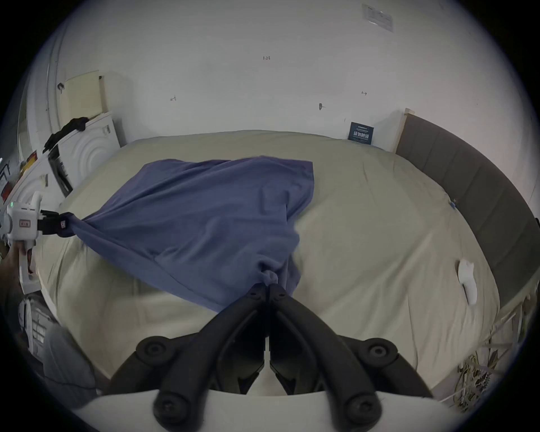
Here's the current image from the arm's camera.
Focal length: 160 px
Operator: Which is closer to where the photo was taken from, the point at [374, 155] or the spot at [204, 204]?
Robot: the spot at [204, 204]
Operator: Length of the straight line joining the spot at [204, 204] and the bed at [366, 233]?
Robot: 13.7 inches
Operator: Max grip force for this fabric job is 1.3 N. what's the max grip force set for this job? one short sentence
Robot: The max grip force is 1.3 N.
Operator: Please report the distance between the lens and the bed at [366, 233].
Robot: 12.1 inches
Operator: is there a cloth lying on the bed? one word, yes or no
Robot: Yes
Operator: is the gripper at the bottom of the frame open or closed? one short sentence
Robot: The gripper is closed.
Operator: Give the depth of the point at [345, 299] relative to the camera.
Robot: 8.3 inches
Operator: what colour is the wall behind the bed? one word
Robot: White
